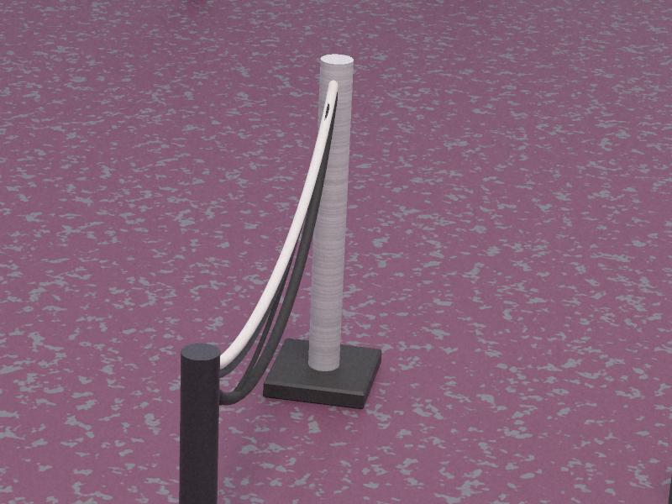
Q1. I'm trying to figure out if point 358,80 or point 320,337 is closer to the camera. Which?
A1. point 320,337

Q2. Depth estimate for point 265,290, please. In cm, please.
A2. 129

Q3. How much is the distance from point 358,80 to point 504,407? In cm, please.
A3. 81

